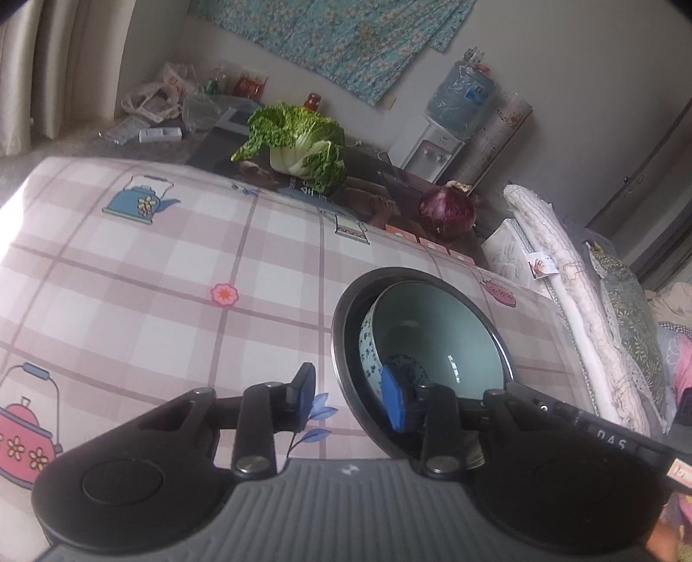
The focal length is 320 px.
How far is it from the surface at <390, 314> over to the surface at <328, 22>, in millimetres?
1762 mm.
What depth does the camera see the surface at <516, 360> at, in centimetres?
34.2 cm.
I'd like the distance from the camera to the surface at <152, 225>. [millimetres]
230 mm.
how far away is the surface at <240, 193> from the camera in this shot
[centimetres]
31.5 cm.
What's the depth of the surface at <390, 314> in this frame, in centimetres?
21.8 cm.
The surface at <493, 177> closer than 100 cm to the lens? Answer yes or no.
No.
